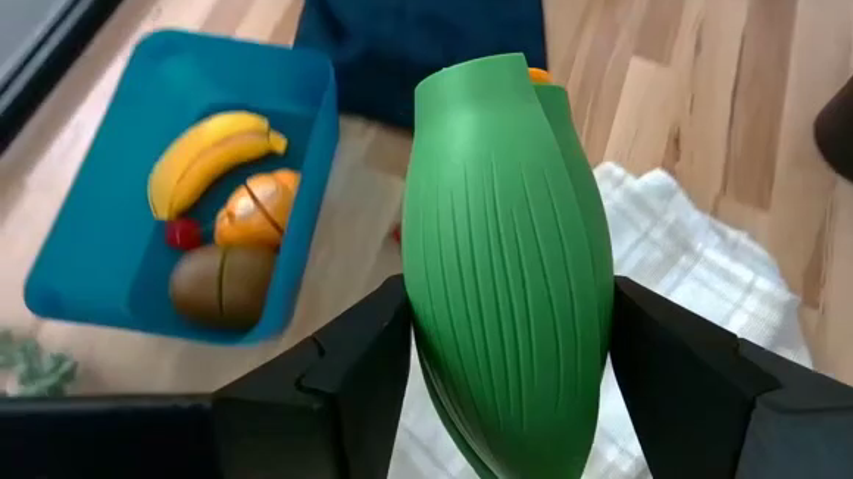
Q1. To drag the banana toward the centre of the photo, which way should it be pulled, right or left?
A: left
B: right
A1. B

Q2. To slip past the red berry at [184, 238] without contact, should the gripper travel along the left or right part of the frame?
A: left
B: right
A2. B

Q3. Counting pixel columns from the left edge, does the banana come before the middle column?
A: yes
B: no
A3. A

